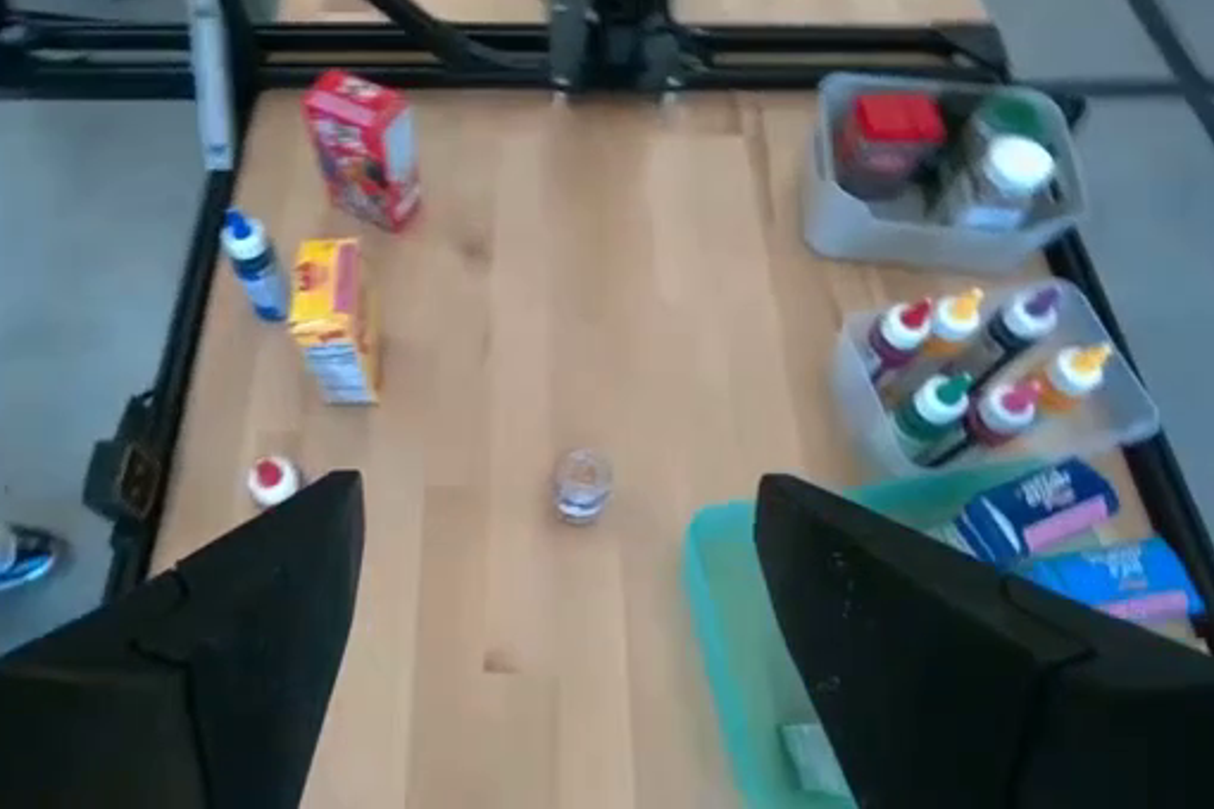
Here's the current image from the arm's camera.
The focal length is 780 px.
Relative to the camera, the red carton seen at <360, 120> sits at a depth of 57.5 centimeters.
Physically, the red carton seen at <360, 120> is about 13.3 centimeters in length.
